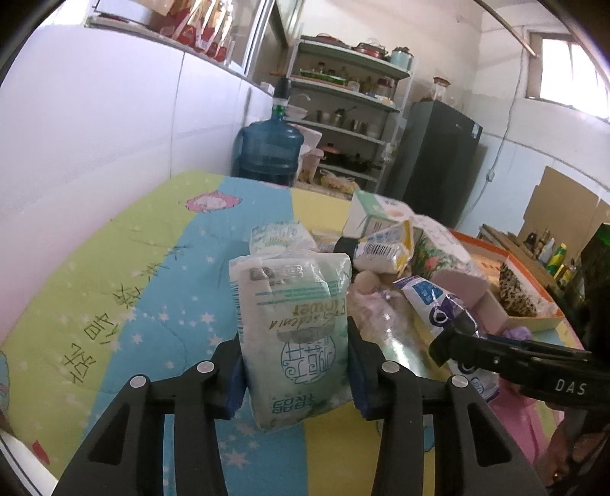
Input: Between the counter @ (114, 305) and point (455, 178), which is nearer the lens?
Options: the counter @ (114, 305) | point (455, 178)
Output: the counter @ (114, 305)
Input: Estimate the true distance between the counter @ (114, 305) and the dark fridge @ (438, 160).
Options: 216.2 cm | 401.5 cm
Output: 216.2 cm
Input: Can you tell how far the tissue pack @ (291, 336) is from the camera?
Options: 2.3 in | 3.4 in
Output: 3.4 in
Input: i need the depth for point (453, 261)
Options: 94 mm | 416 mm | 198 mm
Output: 198 mm
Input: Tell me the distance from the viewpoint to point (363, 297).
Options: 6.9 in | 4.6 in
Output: 6.9 in
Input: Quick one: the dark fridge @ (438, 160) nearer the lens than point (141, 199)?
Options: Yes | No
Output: No
